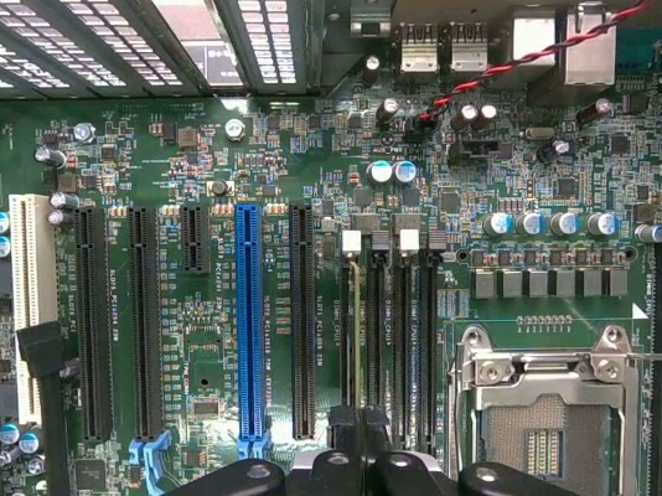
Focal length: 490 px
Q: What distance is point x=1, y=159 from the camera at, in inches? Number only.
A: 7.4
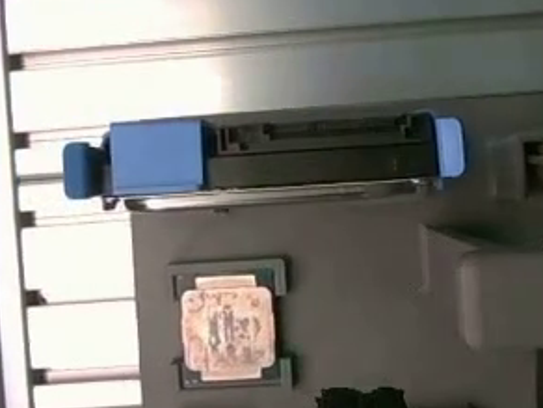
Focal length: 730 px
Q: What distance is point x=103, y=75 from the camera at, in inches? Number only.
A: 14.4
